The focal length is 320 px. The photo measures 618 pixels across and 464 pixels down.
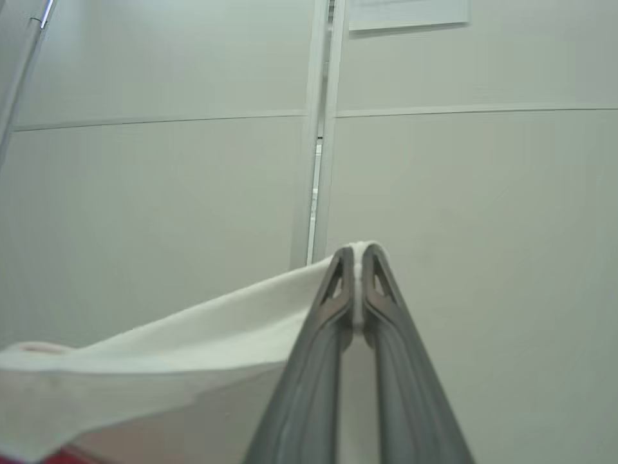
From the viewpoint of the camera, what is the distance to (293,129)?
2.039 feet

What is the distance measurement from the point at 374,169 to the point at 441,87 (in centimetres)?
19.0

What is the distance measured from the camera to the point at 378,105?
22.36 inches

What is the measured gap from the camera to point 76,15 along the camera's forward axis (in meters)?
0.826

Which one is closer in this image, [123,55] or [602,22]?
[602,22]

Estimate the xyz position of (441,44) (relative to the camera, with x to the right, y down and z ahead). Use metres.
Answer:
(0.243, -0.347, 0.551)

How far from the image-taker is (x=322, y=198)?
1.905ft

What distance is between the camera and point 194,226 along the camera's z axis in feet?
2.121

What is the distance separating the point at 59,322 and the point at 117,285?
15.6 cm

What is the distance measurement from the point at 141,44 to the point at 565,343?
3.373ft

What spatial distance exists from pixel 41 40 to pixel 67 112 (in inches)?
10.03

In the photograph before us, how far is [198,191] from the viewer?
65.6cm

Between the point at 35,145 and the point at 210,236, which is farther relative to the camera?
the point at 35,145

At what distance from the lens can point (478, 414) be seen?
44.8 cm

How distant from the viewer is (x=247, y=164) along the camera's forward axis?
637 mm

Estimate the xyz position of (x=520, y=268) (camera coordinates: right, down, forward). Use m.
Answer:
(0.335, 0.058, 0.464)

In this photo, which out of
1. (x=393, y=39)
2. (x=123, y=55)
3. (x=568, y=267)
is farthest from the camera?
(x=123, y=55)
